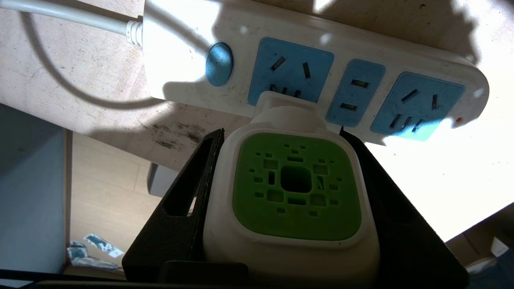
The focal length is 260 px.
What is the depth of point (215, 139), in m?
0.119
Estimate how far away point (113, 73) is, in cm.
15.6
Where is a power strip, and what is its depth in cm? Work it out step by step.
Location: (241, 60)
Opposite edges: (143, 36), (484, 108)
Apparent size = √((484 − 143)² + (108 − 36)²) = 349 px
Real size ≈ 17.2 cm
Depth = focal length × real size ÷ apparent size = 260 × 17.2 ÷ 349 = 12.8 cm
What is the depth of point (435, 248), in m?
0.075
